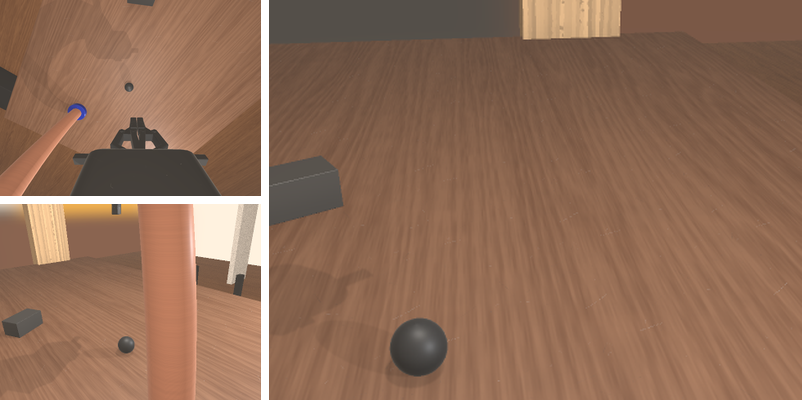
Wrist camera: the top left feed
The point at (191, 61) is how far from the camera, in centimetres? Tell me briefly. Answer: The camera sees the point at (191, 61) at a depth of 44.0 centimetres.
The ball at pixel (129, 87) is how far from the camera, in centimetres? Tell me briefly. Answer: The camera sees the ball at pixel (129, 87) at a depth of 43.2 centimetres.
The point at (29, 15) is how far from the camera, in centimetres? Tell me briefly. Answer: The camera sees the point at (29, 15) at a depth of 96.3 centimetres.
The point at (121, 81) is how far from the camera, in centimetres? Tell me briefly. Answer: The camera sees the point at (121, 81) at a depth of 46.5 centimetres.
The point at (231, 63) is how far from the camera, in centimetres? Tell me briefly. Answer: The camera sees the point at (231, 63) at a depth of 44.6 centimetres.
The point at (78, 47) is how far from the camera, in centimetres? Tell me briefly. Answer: The camera sees the point at (78, 47) at a depth of 41.4 centimetres.
